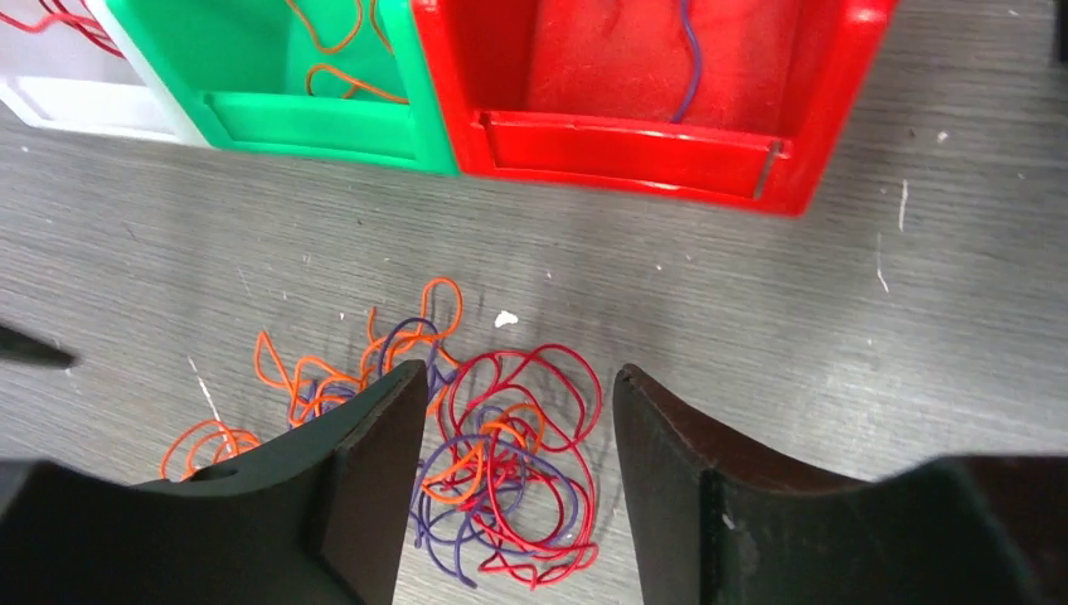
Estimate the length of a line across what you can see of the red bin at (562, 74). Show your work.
True span ≈ 11.8 cm
Edge pixels: (442, 107), (849, 107)
Span in pixels = 849 − 442 = 407 px
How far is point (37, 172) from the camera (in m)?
0.319
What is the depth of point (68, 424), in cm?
32.6
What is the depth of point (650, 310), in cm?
21.7
